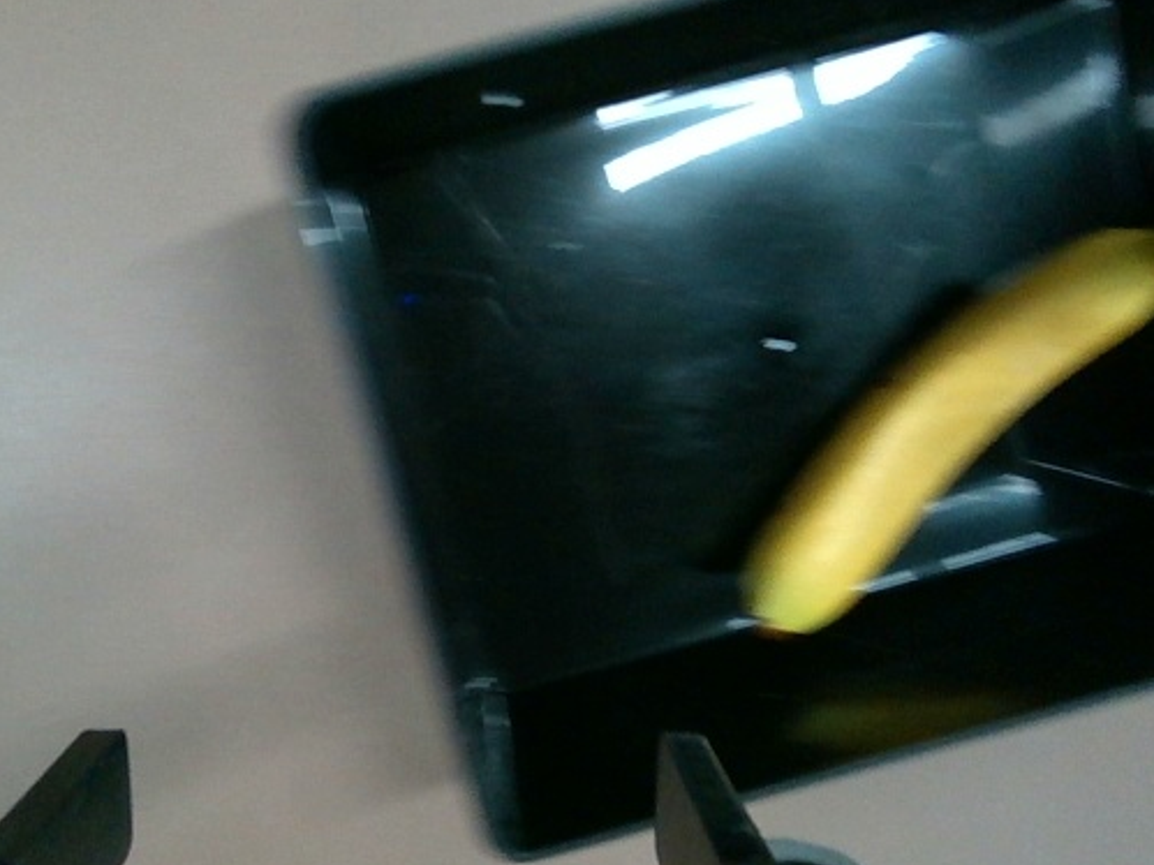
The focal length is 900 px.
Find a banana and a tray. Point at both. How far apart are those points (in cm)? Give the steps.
Banana: at (942, 433), depth ≈ 33.0 cm
Tray: at (500, 570), depth ≈ 36.9 cm
Difference across the image ≈ 17.1 cm
Depth difference = 36.9 - 33.0 = 3.9 cm
Total distance = sqrt(difference across the image^2 + depth difference^2) = sqrt(17.1^2 + 3.9^2) = 17.5 cm
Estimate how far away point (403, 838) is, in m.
0.39
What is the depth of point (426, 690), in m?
0.38
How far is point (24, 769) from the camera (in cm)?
37.7
